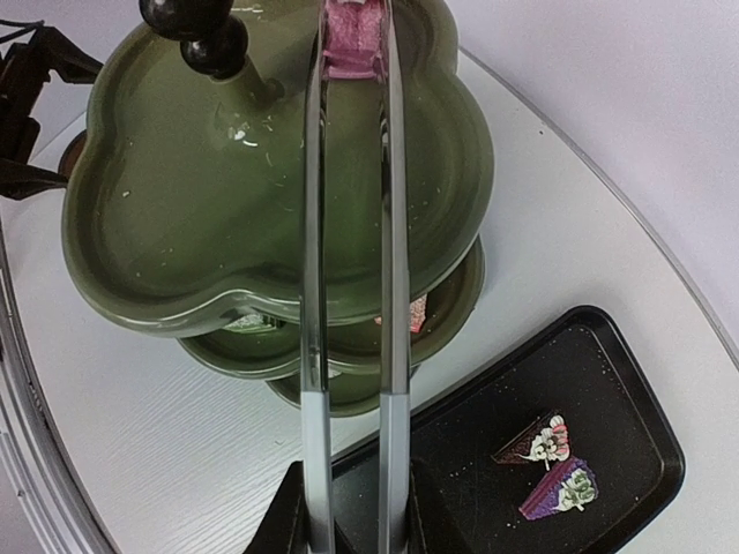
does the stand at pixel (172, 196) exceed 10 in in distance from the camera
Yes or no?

No.

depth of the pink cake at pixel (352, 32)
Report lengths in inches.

Around 3.9 in.

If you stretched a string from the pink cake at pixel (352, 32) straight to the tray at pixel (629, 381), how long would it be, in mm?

Around 399 mm.

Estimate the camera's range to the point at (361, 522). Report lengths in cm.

Around 32.1 cm.

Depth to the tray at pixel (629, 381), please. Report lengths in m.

Around 0.330 m.

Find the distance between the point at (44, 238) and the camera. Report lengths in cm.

Around 43.5 cm.

